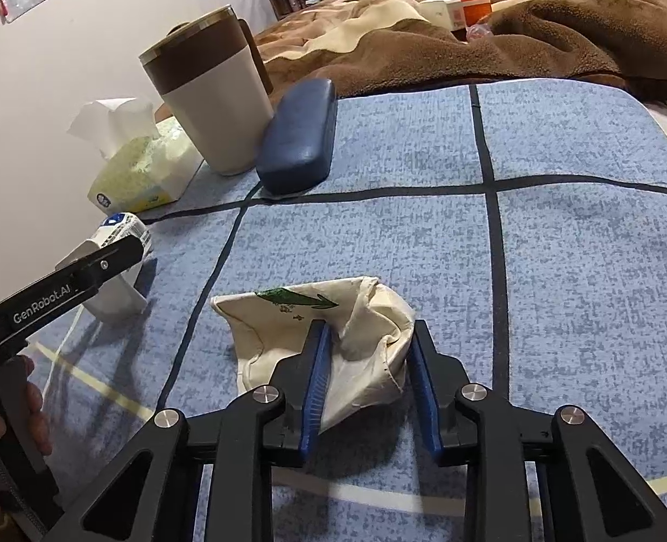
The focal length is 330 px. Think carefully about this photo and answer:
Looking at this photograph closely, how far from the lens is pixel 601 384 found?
8.8 cm

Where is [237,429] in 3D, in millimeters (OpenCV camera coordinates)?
(-22, 36, 68)

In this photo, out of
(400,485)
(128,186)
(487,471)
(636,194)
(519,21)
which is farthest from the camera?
(519,21)

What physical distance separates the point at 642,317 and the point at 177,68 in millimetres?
312

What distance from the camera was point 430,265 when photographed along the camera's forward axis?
0.488 ft

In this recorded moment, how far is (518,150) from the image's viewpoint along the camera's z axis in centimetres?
17.0

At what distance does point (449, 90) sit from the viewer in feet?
0.783

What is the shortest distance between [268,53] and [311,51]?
12.6cm

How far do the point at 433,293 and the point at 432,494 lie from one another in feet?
0.277

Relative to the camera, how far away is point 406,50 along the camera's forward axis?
365mm

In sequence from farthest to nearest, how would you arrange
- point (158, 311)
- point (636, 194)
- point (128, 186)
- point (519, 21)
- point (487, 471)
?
point (519, 21) > point (128, 186) > point (158, 311) > point (636, 194) > point (487, 471)

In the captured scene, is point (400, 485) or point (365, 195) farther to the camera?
point (365, 195)

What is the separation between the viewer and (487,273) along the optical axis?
135 mm

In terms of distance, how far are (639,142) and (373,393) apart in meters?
0.229

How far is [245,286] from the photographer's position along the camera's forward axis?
182 millimetres

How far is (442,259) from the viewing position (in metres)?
0.148

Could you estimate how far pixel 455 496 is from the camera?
0.294 feet

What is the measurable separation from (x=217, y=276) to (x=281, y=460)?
14.6 cm

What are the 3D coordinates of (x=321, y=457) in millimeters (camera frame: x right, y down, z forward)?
(-6, 72, 115)

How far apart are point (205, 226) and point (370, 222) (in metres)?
0.128

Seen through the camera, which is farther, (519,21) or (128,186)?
(519,21)

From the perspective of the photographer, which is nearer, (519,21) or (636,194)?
(636,194)

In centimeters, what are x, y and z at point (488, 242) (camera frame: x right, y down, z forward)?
(7.2, -1.3, 14.4)
